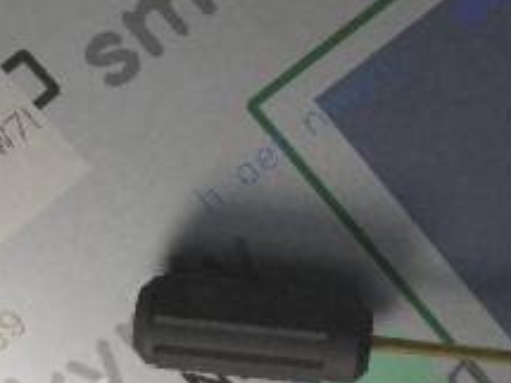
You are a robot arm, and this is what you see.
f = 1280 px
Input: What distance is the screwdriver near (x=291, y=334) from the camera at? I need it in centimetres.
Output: approximately 27.8 cm
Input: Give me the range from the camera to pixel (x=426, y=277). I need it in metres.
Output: approximately 0.293 m
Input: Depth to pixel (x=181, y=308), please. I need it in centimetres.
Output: approximately 27.9 cm
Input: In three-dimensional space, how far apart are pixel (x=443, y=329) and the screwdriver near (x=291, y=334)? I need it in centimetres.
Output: approximately 4.1 cm
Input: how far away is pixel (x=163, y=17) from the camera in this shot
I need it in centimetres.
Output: approximately 27.9 cm
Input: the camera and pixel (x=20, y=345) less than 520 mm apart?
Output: yes
